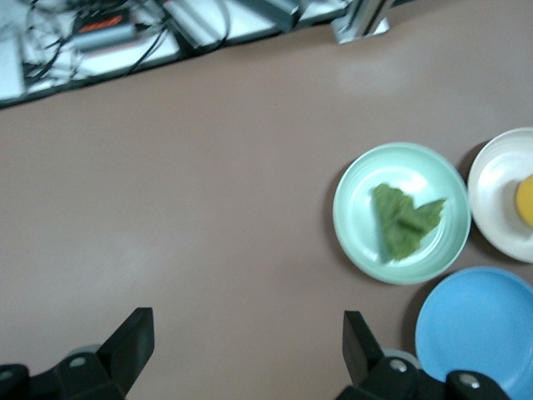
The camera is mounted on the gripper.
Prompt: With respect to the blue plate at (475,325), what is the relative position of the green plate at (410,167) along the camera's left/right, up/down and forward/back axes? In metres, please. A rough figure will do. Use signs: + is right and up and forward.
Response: (-0.08, 0.23, 0.02)

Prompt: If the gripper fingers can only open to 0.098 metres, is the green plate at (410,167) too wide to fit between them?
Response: Yes

